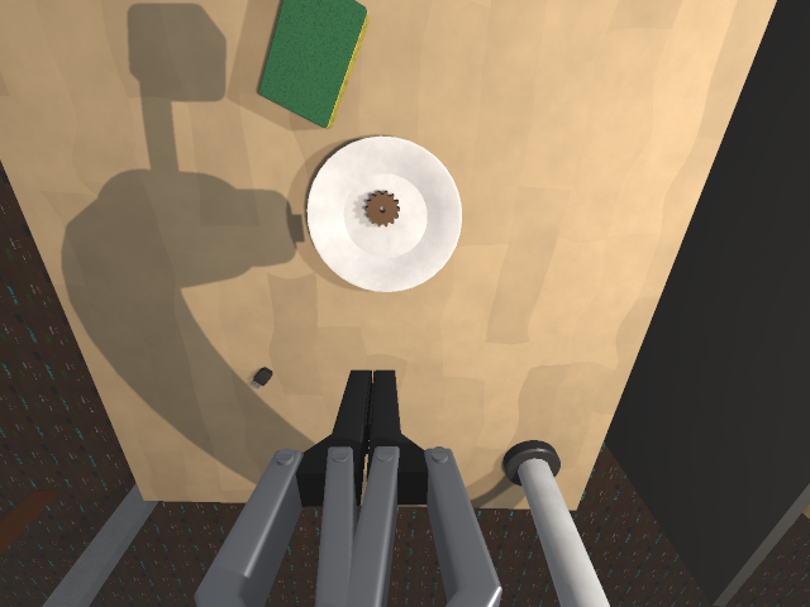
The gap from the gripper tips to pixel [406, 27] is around 35.7cm.
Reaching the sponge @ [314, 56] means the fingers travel 6.4cm to the left, 15.1cm up and 27.5cm forward.
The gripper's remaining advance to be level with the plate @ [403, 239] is 30.2cm.
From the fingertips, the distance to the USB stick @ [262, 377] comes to 41.6cm.
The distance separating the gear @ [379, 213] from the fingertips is 29.0cm.
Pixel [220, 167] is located 36.5cm from the end effector's fingertips.
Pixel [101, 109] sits 44.3cm from the gripper's fingertips.
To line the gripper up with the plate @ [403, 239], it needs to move 1.6cm to the right.
